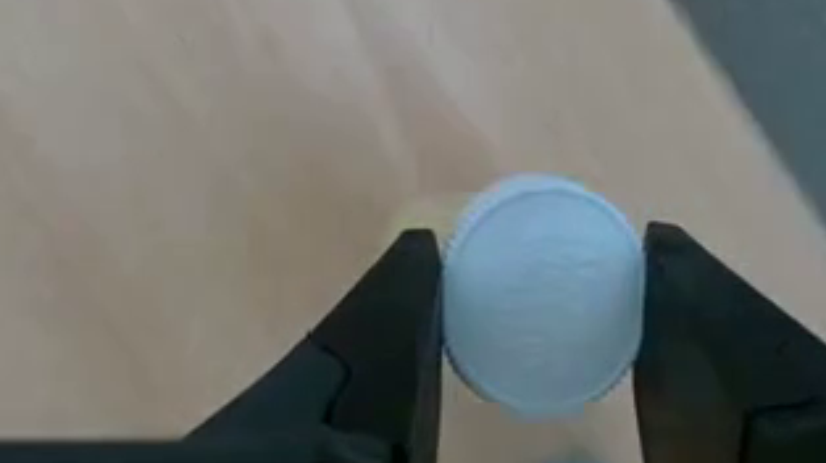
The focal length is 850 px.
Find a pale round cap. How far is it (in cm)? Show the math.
Pixel: (540, 251)
Opposite edges: (543, 177), (543, 416)
Apparent size = 416 - 177 = 239 px
Physical size: about 2.8 cm
Depth = focal length * physical size / apparent size = 850 * 2.8 / 239 = 10.0 cm
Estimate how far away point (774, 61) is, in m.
1.001
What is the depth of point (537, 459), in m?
0.178
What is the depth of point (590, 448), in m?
0.180
